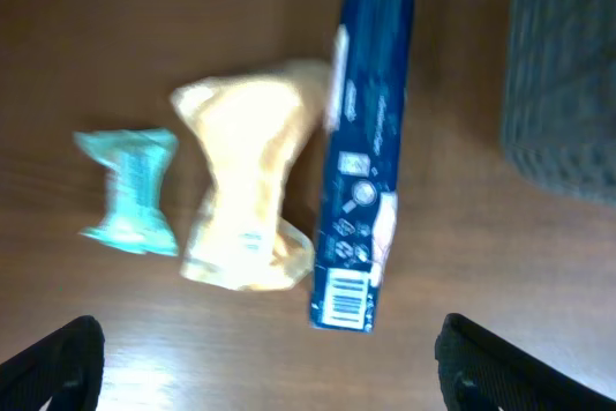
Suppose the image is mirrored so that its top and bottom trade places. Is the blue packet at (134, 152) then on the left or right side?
left
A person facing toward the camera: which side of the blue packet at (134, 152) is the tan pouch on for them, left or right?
left
